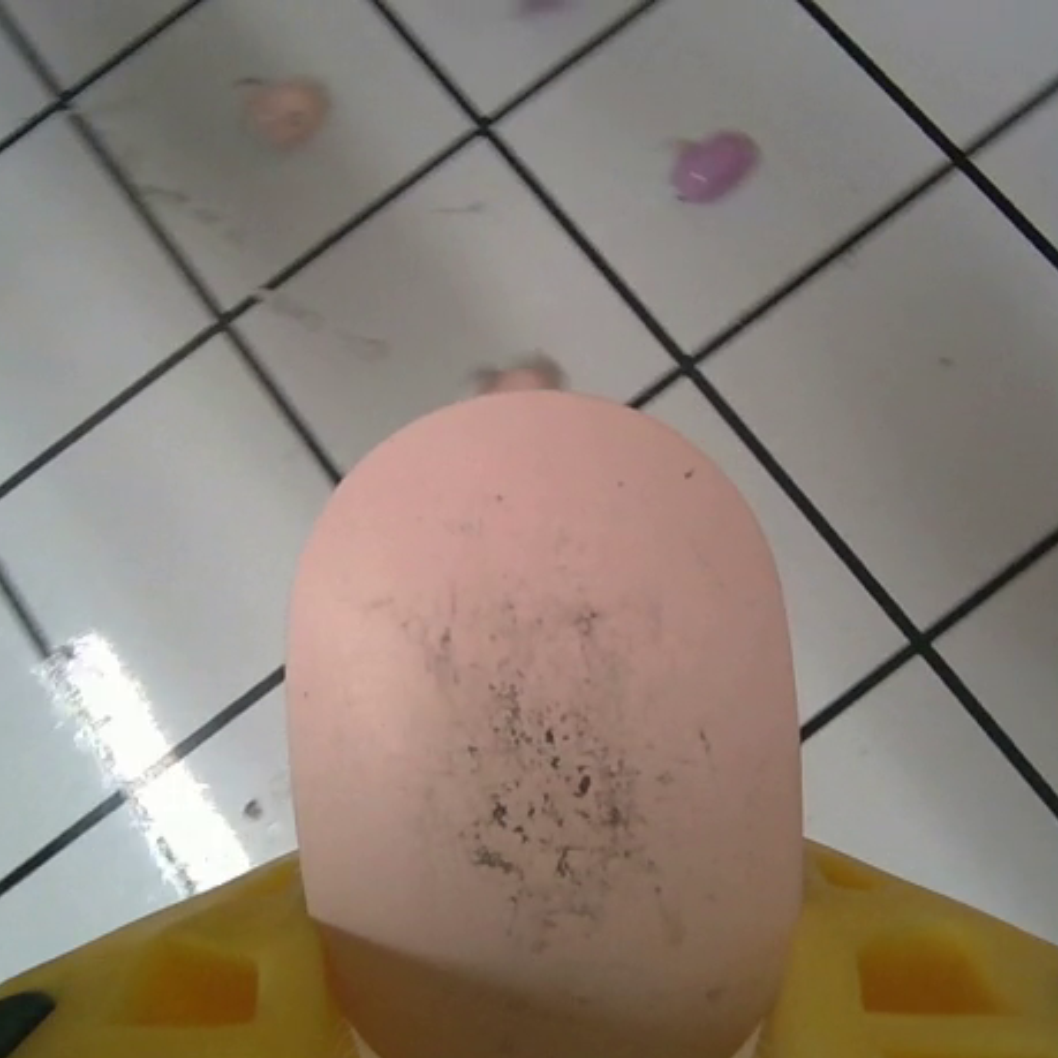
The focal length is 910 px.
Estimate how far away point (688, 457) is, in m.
0.071
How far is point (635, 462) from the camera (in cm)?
7.0
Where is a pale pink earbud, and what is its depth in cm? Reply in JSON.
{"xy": [284, 109], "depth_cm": 28.7}
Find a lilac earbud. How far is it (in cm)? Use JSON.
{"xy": [713, 164], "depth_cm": 26.2}
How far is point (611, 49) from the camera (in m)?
0.279
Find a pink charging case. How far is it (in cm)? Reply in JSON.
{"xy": [547, 738], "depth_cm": 6.8}
